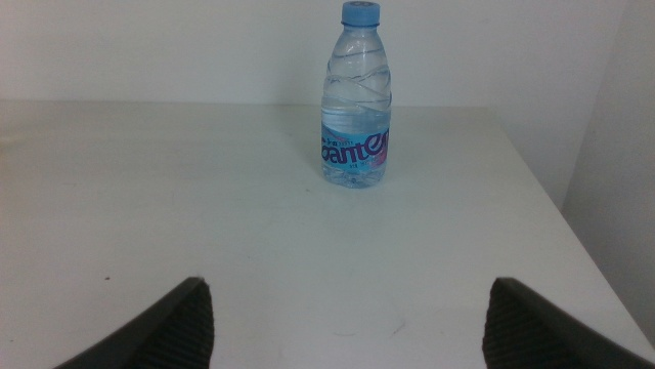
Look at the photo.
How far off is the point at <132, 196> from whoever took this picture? 44.5 centimeters
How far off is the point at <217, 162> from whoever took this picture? 50.6 centimeters
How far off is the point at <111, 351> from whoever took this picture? 8.0 centimeters
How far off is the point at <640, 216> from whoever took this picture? 54.1 centimeters
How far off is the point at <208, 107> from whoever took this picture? 64.0 centimeters
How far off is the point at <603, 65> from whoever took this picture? 60.8 centimeters
